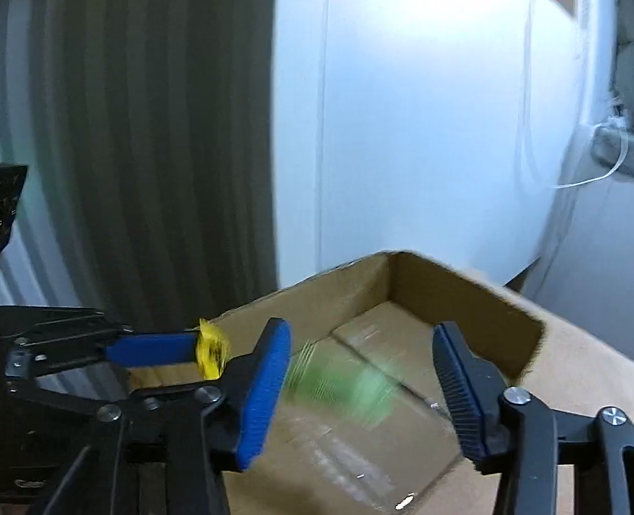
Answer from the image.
Relative to the camera, the surface at column 521, row 185 sits at a depth of 0.462 m.
The estimated depth of the surface at column 456, row 135 from the camera is 0.320 m.
The depth of the surface at column 493, row 392 is 0.078 m.
In camera coordinates, the surface at column 443, row 217 has a depth of 0.369 m.
The straight-line distance between the surface at column 521, row 185 and the surface at column 433, row 152 is 0.254 m.
The vector from the surface at column 443, row 217 to the surface at column 184, row 108 has a length of 0.294 m.
Relative to the camera, the surface at column 184, row 108 sits at a depth of 0.281 m.
